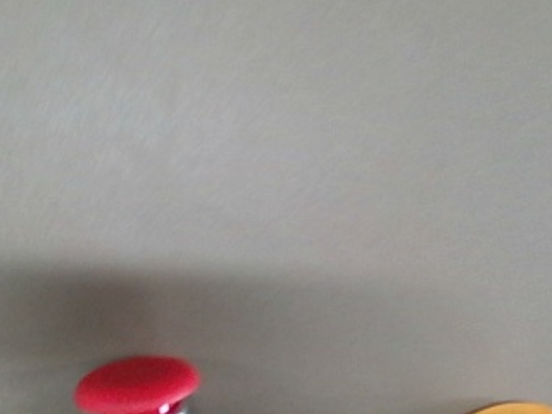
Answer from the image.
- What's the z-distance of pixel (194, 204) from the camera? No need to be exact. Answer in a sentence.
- The depth at pixel (194, 204) is 0.22 metres.
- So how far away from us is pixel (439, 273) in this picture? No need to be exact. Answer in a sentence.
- The range from the camera to pixel (439, 273) is 0.24 metres.
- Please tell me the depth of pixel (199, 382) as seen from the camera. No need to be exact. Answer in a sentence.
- The estimated depth of pixel (199, 382) from the camera is 0.22 metres.
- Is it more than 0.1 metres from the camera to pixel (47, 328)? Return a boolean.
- true
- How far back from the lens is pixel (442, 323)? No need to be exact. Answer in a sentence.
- The depth of pixel (442, 323) is 0.24 metres.
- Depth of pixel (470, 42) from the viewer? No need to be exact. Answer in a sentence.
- Pixel (470, 42) lies at roughly 0.24 metres from the camera.
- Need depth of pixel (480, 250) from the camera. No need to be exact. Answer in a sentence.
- Along the camera's viewing axis, pixel (480, 250) is 0.24 metres out.
